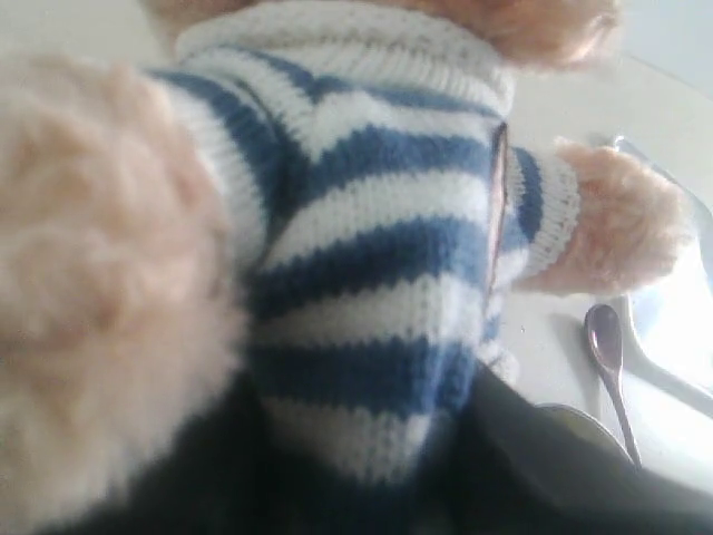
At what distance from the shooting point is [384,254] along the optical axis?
7.5 centimetres

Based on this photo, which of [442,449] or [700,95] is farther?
[700,95]

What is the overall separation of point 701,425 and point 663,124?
1.299 feet

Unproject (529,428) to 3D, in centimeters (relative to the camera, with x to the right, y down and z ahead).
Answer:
(2.3, 2.4, 7.3)

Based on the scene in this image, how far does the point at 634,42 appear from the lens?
74.8cm

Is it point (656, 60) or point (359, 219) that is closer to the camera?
point (359, 219)

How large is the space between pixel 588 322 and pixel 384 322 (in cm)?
41.4

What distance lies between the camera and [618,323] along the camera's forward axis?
0.467 metres

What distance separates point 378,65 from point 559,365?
36.3 cm

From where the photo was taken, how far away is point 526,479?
0.200 ft

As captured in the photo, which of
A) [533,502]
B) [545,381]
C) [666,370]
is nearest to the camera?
[533,502]

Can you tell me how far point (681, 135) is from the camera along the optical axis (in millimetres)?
724

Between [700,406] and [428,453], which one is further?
[700,406]

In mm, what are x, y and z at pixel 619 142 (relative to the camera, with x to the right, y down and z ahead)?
(289, -109, 602)

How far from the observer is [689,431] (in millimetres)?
460

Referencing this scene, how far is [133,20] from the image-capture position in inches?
12.20

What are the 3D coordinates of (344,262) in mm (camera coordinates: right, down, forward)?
(-1, 3, 75)

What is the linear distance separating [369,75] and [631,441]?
0.419 meters

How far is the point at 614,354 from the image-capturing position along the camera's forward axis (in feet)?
1.458

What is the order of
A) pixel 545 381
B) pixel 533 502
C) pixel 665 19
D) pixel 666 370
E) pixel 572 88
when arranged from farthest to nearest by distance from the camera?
1. pixel 665 19
2. pixel 572 88
3. pixel 666 370
4. pixel 545 381
5. pixel 533 502

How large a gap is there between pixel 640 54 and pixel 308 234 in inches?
32.94

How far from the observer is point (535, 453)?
66 millimetres

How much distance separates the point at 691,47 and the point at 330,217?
91.7 centimetres
